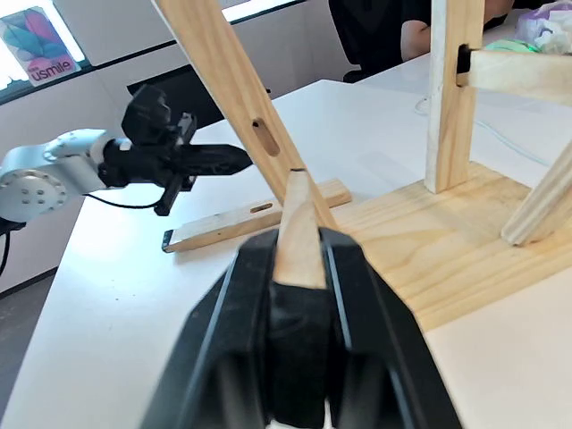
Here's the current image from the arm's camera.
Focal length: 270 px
Q: is point (494, 245) more distant from the lens than point (508, 404)
Answer yes or no.
A: yes
Q: Point (382, 286) — depth? Answer in cm. No need to be exact. Number only.
A: 7
Q: checking depth order, point (81, 155) or point (364, 147) nearer the camera?
A: point (81, 155)
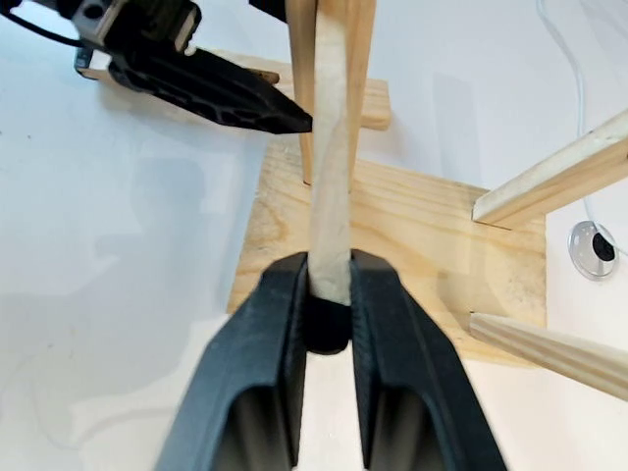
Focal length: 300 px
Q: Point (583, 86) — depth? Answer in cm. No need to be exact. Number only.
A: 33
Q: checking depth order, point (510, 127) or point (44, 230) nearer the camera?
A: point (44, 230)
